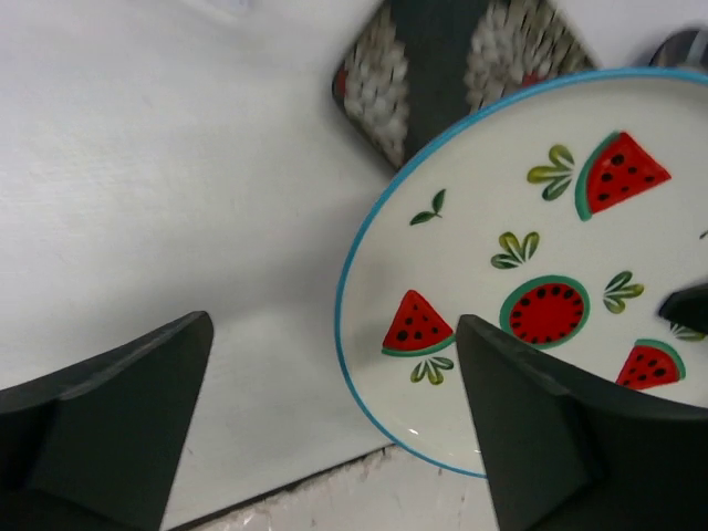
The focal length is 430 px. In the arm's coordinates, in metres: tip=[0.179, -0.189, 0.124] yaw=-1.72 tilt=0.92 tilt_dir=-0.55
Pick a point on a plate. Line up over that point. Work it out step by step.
Plate: at (549, 220)
Where the gripper would land: (248, 290)
Error right in the image ≈ 0.093 m
Error up in the image ≈ 0.037 m
Image right, in the arm's axes = (cos(yaw), sin(yaw)) = (cos(-1.72), sin(-1.72)) = (-0.149, -0.989)
Image up, in the arm's axes = (-sin(yaw), cos(yaw)) = (0.989, -0.149)
Move = error right × image right + error up × image up = 0.093 × (-0.149, -0.989) + 0.037 × (0.989, -0.149) = (0.023, -0.097) m
New position = tip + move = (0.179, -0.189) + (0.023, -0.097) = (0.202, -0.286) m
Length of the move = √(0.023² + (-0.097)²) = 0.100 m
Lined up before the move (within 0.02 m)? 0.100 ≥ 0.02, so no
